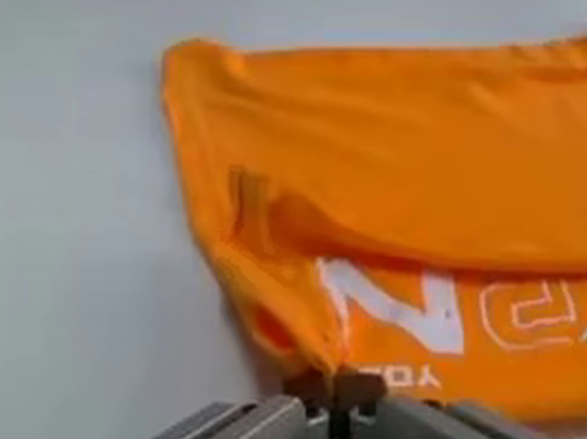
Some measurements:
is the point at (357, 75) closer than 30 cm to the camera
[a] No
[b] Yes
a
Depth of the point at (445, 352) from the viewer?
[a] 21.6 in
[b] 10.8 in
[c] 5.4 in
b
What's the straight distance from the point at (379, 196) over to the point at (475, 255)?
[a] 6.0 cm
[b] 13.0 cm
a
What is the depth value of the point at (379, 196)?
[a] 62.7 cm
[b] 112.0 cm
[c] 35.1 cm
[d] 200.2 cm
c
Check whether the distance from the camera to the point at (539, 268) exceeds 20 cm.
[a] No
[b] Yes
b
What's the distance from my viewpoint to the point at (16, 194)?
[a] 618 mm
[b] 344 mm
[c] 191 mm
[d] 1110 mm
b
